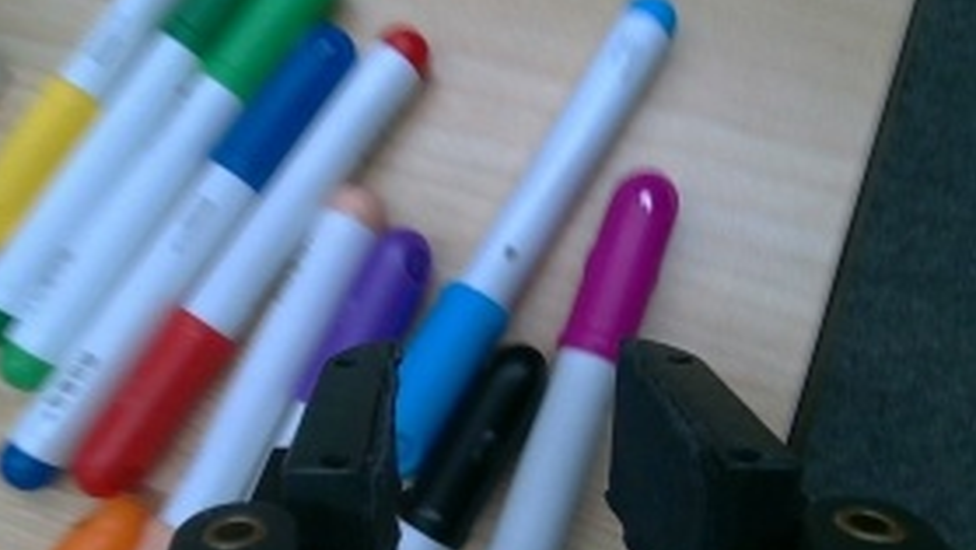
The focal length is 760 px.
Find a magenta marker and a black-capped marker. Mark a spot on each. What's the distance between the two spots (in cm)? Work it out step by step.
Magenta marker: at (613, 257), depth ≈ 17.2 cm
Black-capped marker: at (484, 436), depth ≈ 16.8 cm
Gap across the image ≈ 5.0 cm
Depth gap = 17.2 - 16.8 = 0.4 cm
Distance = sqrt(gap across the image^2 + depth gap^2) = sqrt(5.0^2 + 0.4^2) = 5.0 cm
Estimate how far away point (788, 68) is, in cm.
19.4
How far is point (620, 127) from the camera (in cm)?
18.8
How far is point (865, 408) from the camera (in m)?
0.812
